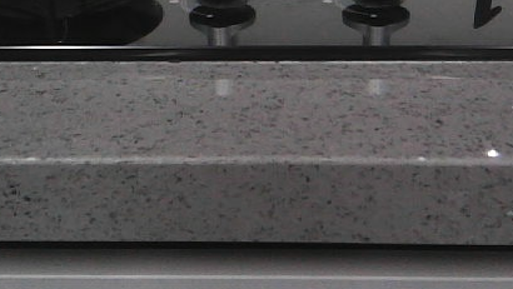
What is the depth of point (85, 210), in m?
0.245
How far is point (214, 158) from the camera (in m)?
0.236
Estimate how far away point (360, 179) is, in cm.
23.6
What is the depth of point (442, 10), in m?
0.837
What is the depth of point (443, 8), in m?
0.836
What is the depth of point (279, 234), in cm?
24.7
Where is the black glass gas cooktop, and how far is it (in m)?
(386, 1), 0.362 m
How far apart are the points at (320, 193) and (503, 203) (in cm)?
7.1
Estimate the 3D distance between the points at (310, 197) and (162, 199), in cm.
5.8
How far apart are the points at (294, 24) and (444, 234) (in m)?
0.626
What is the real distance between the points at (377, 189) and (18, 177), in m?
0.139
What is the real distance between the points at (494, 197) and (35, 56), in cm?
22.9
